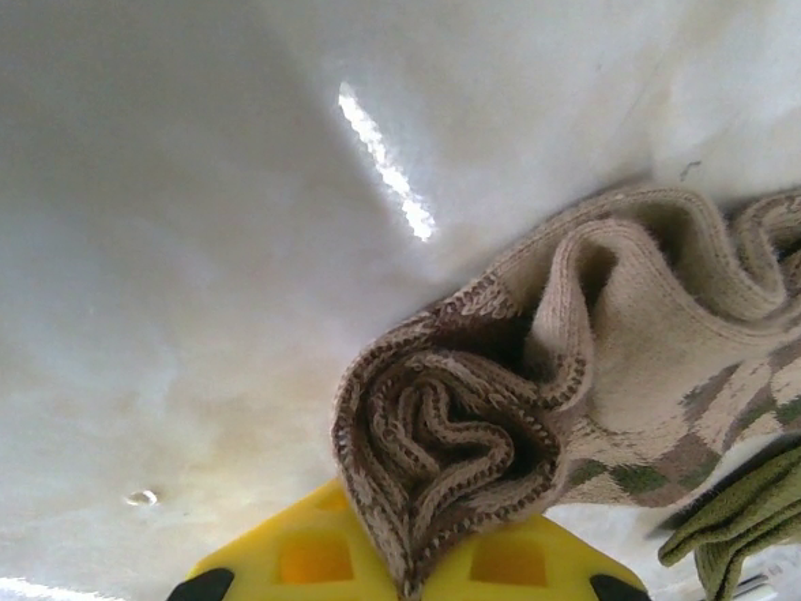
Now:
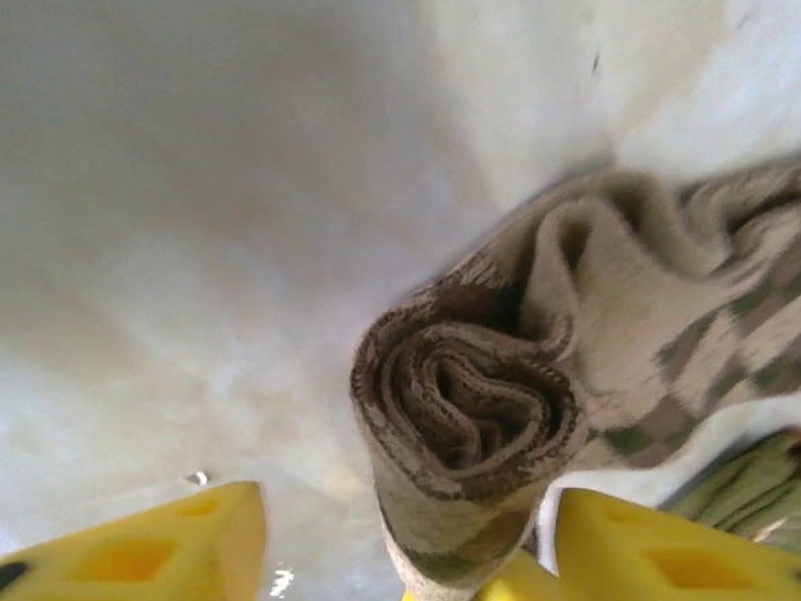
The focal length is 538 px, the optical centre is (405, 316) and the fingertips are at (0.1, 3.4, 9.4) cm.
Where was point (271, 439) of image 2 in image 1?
[229, 452]
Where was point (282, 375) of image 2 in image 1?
[234, 382]
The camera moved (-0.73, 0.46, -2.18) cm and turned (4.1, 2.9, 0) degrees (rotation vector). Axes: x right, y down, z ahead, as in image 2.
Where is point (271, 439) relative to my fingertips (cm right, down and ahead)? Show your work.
Match in image 1: (229, 452)
Lens distortion: small
Without the rotation = (229, 452) rotated by (-4.1, -2.9, 0) degrees = (194, 497)
Parallax in x = 194 - 271 = -77 px
Pixels from centre = 194 - 405 = -211 px
Depth = (focal length * move right - pixels from centre * move ahead) / parallax = (538 * (-0.73) - (-211) * (-2.18)) / (-77) = (-392.74 - 459.98) / (-77) = -852.72 / (-77) = 11.1 cm
Right of the camera = (x - centre x) * depth / focal length = (271 - 405) * 11.1 / 538 = -2.8 cm
Down from the camera = (y - centre y) * depth / focal length = (439 - 316) * 11.1 / 538 = 2.5 cm
From the fingertips = (right, down, depth) - fingertips = (-2.8, 2.5, 11.1) - (0.1, 3.4, 9.4) = (-2.9, -0.9, 1.7) cm
Would the fingertips close on that exact spot? no
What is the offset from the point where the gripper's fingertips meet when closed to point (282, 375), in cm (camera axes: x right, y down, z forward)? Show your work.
Match in image 1: (234, 382)
Lens distortion: small
Without the rotation = (234, 382) rotated by (-4.1, -2.9, 0) degrees = (201, 423)
Parallax in x = 201 - 282 = -81 px
Pixels from centre = 201 - 405 = -204 px
Depth = (focal length * move right - pixels from centre * move ahead) / parallax = (538 * (-0.73) - (-204) * (-2.18)) / (-81) = (-392.74 - 444.72) / (-81) = -837.46 / (-81) = 10.3 cm
Right of the camera = (x - centre x) * depth / focal length = (282 - 405) * 10.3 / 538 = -2.4 cm
Down from the camera = (y - centre y) * depth / focal length = (375 - 316) * 10.3 / 538 = 1.1 cm
From the fingertips = (right, down, depth) - fingertips = (-2.4, 1.1, 10.3) - (0.1, 3.4, 9.4) = (-2.5, -2.3, 0.9) cm
Would the fingertips close on that exact spot? no
